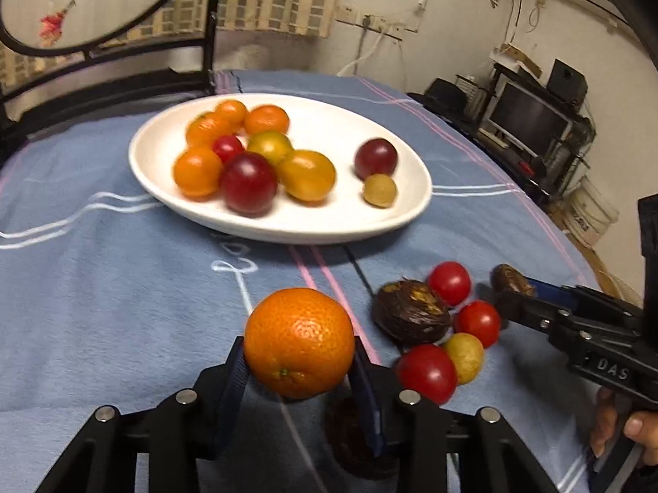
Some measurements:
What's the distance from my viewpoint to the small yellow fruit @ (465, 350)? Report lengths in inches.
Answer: 4.8 in.
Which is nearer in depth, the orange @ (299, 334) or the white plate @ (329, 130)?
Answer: The orange.
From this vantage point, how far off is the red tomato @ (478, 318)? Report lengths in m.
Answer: 0.136 m.
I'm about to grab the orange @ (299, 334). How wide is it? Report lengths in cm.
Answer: 4.1 cm.
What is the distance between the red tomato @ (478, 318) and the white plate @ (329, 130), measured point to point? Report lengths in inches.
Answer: 9.9 in.
